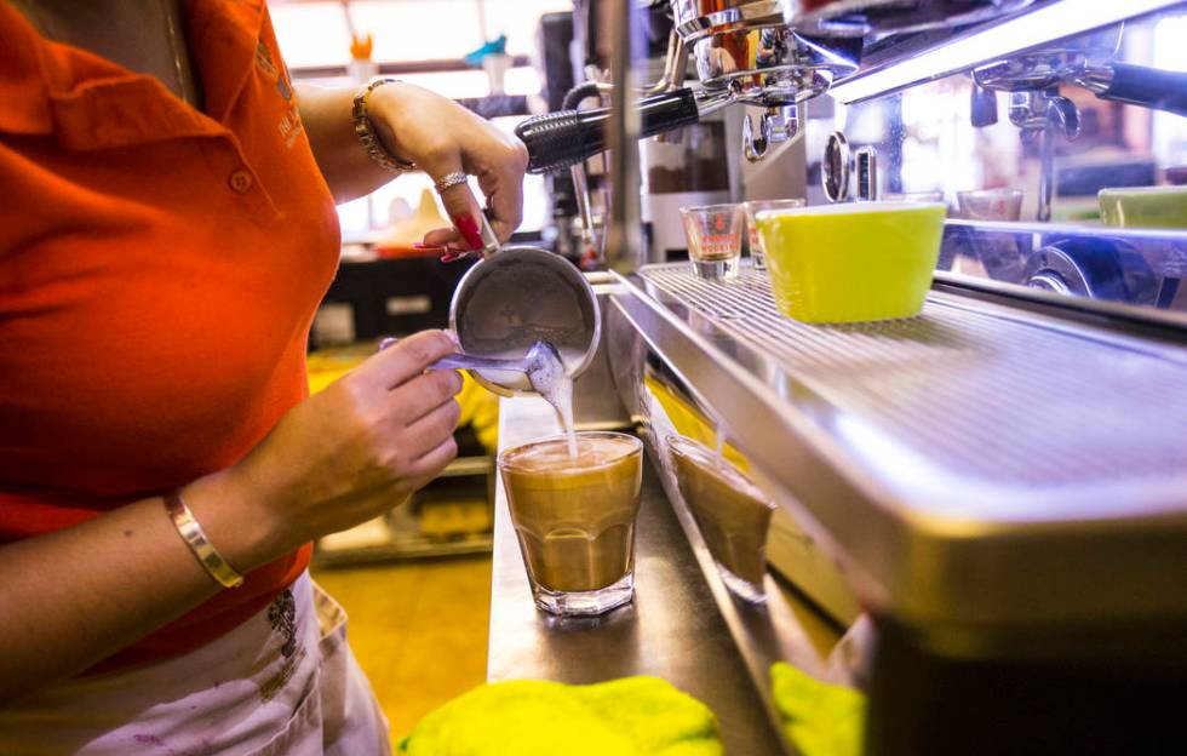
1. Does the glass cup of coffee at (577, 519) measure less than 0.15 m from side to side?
yes
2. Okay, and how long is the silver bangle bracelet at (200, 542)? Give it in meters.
0.059 m
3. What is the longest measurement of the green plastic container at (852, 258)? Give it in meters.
0.094 m
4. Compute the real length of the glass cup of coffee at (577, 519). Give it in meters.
0.103 m
